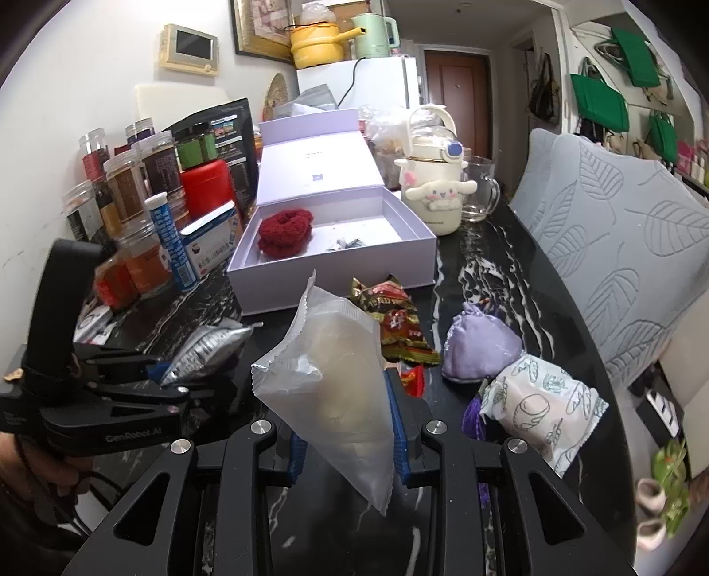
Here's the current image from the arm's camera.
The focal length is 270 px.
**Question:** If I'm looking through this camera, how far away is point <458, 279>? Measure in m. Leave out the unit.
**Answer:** 0.304

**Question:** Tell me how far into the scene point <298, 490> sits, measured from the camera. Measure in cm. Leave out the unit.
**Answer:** 14.4

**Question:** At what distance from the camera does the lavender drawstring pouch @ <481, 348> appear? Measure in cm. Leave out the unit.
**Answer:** 18.2

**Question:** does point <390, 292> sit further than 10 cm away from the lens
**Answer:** yes

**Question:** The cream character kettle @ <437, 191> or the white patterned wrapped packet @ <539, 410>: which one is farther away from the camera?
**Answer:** cream character kettle

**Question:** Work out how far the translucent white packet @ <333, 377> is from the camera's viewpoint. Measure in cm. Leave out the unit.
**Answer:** 8.2

